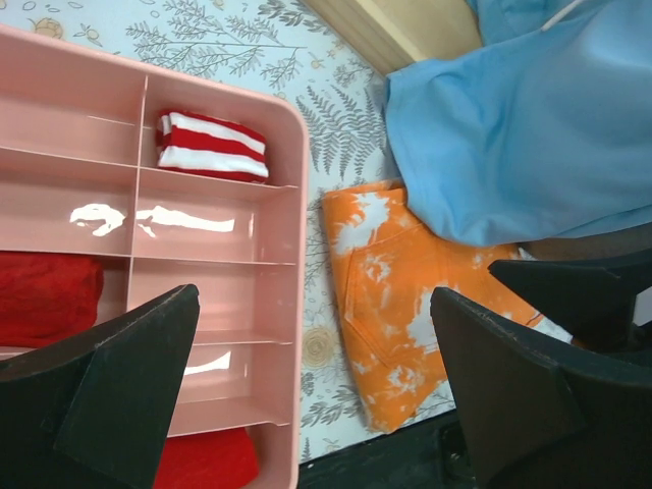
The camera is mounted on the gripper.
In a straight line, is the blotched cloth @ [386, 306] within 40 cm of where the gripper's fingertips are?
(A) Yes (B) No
(A)
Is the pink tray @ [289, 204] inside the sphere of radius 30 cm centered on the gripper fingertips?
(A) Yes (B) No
(A)
